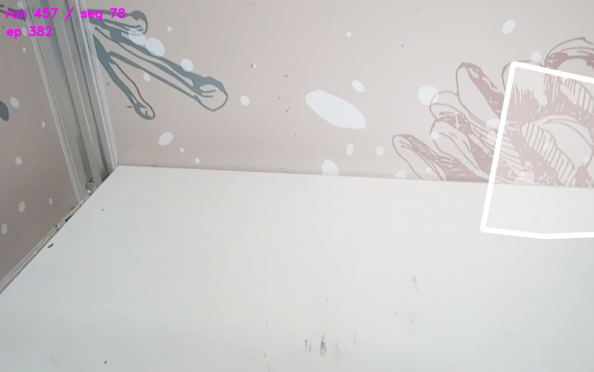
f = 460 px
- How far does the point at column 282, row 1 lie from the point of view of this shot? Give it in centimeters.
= 45.1
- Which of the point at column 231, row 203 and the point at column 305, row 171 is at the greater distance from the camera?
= point at column 305, row 171
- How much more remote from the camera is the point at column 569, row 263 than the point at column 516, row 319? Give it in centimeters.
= 5.0
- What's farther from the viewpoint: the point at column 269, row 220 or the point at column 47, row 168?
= point at column 47, row 168
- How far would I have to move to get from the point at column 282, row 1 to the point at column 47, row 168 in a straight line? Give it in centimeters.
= 28.6
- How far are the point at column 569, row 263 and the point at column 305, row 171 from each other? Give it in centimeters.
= 26.3
